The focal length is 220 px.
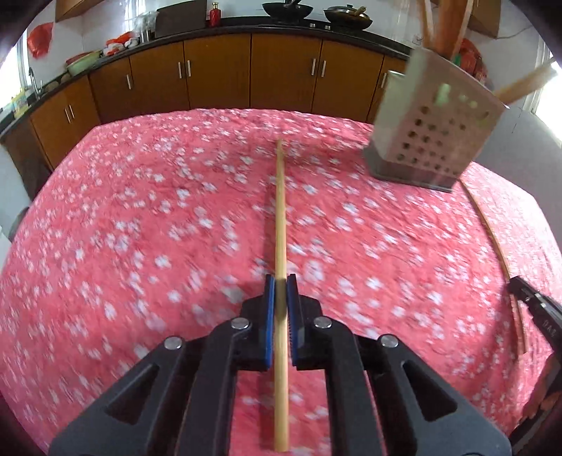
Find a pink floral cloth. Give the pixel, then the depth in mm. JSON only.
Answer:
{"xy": [140, 228], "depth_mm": 147}

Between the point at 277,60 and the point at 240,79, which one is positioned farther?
the point at 240,79

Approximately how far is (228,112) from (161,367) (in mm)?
305

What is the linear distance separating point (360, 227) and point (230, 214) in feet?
0.340

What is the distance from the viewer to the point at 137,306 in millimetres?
112

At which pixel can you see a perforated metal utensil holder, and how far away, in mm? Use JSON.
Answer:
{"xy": [436, 140], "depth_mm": 159}

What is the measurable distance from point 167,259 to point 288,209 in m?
0.099

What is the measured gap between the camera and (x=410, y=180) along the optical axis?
8.13 inches

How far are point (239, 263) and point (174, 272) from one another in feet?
0.148

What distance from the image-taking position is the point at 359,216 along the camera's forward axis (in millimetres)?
173

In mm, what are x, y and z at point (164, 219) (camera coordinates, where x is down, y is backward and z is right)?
(-7, -155, -92)

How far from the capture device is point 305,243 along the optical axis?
0.153 meters

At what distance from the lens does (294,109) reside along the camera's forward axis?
119.2 centimetres

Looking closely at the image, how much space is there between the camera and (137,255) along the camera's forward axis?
0.133m

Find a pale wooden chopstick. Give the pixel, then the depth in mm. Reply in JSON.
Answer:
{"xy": [280, 210], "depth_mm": 163}

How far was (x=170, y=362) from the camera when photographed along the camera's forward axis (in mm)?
54

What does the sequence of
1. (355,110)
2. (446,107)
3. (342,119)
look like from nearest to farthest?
(446,107), (342,119), (355,110)

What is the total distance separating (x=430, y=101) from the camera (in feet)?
0.414

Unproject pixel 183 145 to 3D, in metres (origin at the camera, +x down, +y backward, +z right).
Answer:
(-0.095, -0.216, -0.110)

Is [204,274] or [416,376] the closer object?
[416,376]
